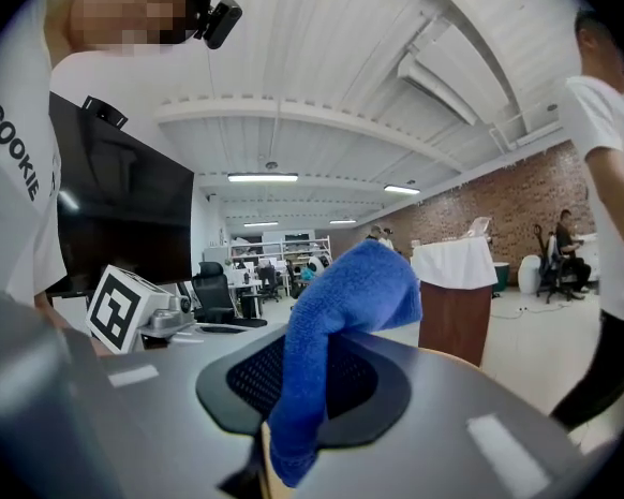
The spot at x=341, y=187: how much farther than the spot at x=294, y=353, in metres? Digits only. -> 3.52
Need the farther of the spot at x=313, y=273 and the spot at x=255, y=111 from the camera. -> spot at x=313, y=273
Is the spot at x=287, y=221 nearer the camera than the spot at x=269, y=153, or is it the reverse? -> spot at x=269, y=153
Is the spot at x=313, y=349 less than 0.041 m out from the lens? -> No
dist the spot at x=341, y=187 to the spot at x=269, y=153, in metres? Digits only. -> 1.82
Roughly how far is the spot at x=313, y=273 from the spot at x=255, y=111 in the actual scene, in metres? Digits only. -> 2.41
what is distance between the spot at x=313, y=349 and the spot at x=287, y=221
(in metres) Digits only. -> 4.68
